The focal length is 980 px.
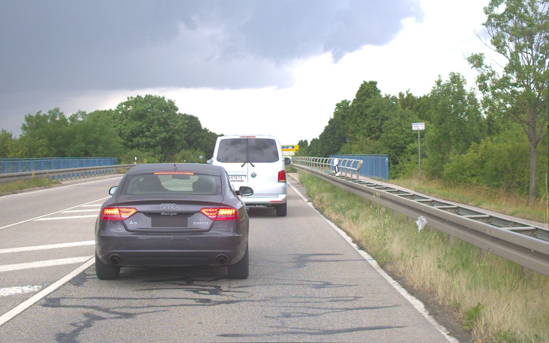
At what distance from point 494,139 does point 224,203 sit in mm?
27080

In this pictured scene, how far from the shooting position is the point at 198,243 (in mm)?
10800

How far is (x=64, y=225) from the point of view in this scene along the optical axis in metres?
20.7

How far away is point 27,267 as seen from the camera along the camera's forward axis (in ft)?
42.7

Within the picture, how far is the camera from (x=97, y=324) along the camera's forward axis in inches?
345

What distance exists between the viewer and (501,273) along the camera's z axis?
10528 mm

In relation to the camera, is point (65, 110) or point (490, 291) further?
point (65, 110)

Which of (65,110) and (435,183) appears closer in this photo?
(435,183)

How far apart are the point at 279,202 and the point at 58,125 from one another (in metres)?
54.1

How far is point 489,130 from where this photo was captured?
42.2 metres

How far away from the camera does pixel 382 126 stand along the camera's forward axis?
3144 inches

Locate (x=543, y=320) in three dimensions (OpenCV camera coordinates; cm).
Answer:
(213, 119, 771)

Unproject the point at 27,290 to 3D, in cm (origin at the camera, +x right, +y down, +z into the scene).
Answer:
(-273, 136, 1090)

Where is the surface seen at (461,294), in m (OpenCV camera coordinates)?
(1.88, 1.25, 9.75)

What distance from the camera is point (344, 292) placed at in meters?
10.9

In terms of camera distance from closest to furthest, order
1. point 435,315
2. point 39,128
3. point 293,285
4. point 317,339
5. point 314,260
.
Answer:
point 317,339 → point 435,315 → point 293,285 → point 314,260 → point 39,128

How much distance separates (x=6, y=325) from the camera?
8.69 meters

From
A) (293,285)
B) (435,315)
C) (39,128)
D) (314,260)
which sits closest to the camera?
(435,315)

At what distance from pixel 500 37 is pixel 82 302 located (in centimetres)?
1890

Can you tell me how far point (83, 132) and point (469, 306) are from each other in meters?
67.7

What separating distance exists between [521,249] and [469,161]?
1116 inches

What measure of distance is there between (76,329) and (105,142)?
68.3 m

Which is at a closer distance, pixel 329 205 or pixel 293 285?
pixel 293 285
